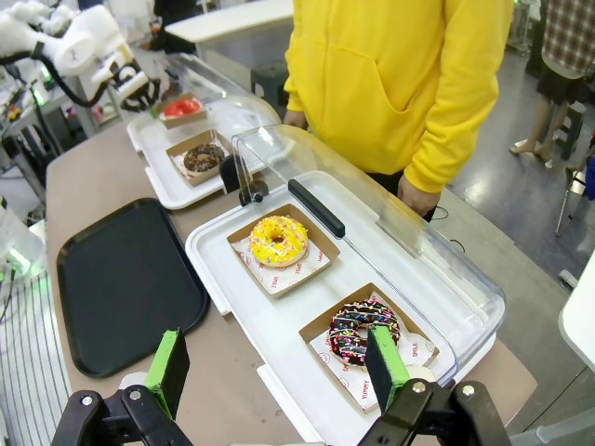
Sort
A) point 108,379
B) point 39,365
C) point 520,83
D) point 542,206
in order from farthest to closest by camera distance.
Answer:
point 520,83
point 542,206
point 39,365
point 108,379

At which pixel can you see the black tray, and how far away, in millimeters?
(125, 283), 542 millimeters

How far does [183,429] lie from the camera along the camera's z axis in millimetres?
377

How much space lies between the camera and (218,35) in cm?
91.9

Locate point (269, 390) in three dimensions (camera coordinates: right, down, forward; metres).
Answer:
(-0.036, 0.203, 0.391)

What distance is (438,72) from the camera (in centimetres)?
46.9

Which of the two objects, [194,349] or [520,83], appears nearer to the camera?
[194,349]

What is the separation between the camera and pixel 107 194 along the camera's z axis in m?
0.709

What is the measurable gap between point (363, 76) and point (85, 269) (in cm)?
62.7

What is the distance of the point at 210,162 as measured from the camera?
0.703 meters

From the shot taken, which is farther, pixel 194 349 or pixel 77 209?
pixel 77 209

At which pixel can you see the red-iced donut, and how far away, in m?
(182, 107), 0.811 m

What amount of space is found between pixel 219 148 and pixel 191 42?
0.504m

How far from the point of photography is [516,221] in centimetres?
163.9

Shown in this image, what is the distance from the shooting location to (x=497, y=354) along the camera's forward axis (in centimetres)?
40.8

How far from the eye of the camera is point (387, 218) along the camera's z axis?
15.05 inches

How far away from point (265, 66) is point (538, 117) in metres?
1.955

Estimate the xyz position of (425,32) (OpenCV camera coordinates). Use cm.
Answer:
(18.9, -29.3, 41.6)

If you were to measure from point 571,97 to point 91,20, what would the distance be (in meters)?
2.459
